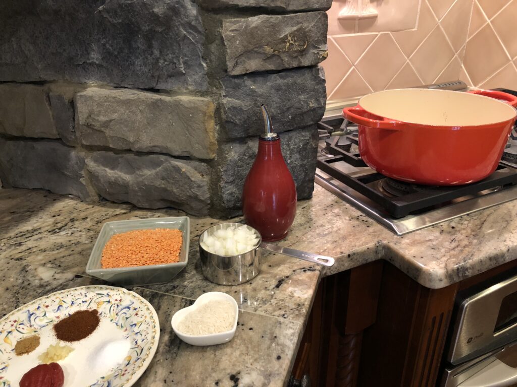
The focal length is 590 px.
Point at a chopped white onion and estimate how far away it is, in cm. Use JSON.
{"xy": [230, 240], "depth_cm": 79.9}
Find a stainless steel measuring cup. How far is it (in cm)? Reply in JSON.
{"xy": [246, 259], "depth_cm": 77.6}
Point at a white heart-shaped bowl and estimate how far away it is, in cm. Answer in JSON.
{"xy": [205, 337], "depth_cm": 68.4}
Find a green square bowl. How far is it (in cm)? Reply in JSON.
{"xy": [139, 271], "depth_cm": 76.2}
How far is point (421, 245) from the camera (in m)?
0.843
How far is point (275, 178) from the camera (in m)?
0.833
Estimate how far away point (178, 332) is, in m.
0.693
